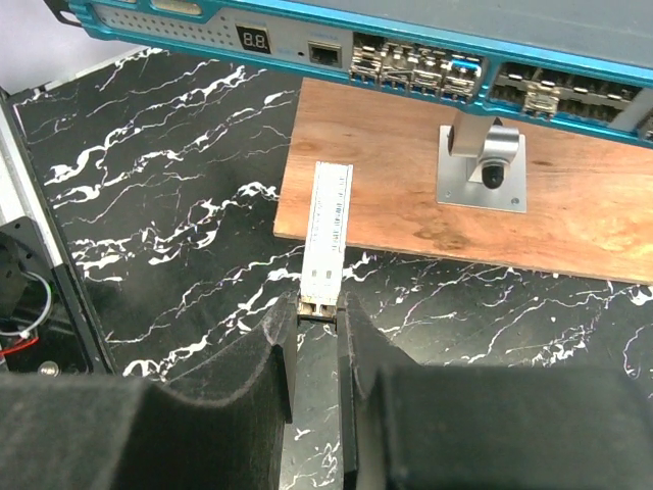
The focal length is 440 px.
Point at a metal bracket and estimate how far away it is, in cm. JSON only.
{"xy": [483, 147], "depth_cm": 43.5}
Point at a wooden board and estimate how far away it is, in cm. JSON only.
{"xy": [594, 230], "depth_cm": 48.0}
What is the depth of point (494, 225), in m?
0.480
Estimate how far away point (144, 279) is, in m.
0.469
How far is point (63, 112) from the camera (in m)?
0.535
